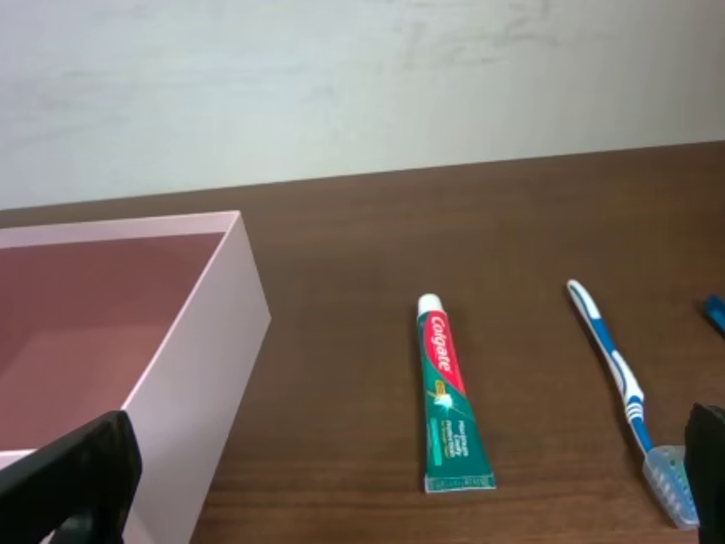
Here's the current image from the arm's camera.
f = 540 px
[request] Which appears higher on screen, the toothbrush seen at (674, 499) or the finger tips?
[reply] The finger tips.
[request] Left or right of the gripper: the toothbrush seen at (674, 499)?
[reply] Right.
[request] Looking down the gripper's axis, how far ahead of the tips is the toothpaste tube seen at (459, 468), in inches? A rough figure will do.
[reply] About 5 in.
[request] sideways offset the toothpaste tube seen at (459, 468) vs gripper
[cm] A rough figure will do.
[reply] 3 cm right.
